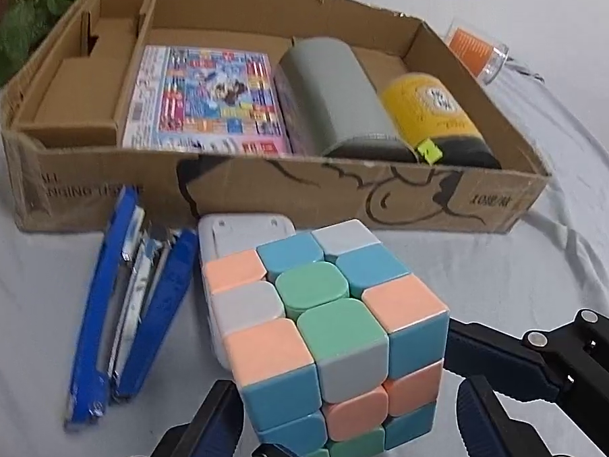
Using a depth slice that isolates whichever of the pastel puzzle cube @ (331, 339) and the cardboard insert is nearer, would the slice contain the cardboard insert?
no

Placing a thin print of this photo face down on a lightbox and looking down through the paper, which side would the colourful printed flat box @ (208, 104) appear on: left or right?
right

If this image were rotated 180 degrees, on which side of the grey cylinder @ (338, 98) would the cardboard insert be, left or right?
right

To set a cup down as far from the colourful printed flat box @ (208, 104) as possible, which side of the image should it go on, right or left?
right

